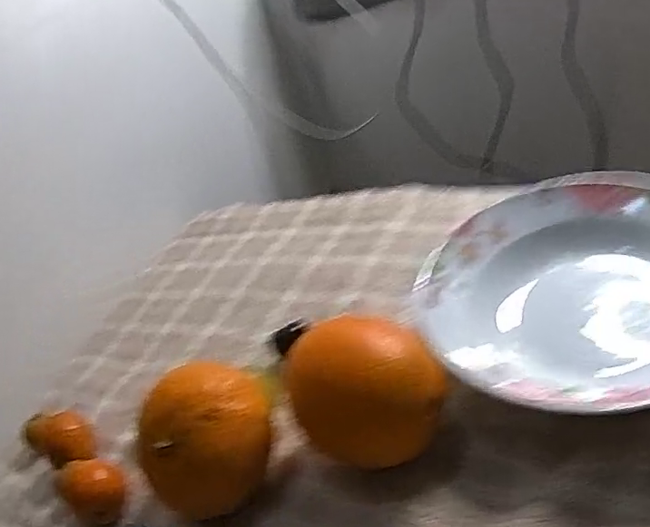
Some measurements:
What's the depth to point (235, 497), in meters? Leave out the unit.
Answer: 0.233
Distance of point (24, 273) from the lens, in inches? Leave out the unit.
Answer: 17.7
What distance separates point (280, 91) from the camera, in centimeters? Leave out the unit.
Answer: 73.6
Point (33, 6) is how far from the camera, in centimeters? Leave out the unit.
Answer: 44.1
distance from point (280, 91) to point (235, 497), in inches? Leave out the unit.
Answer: 23.9
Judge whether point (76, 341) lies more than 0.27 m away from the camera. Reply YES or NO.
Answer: YES.
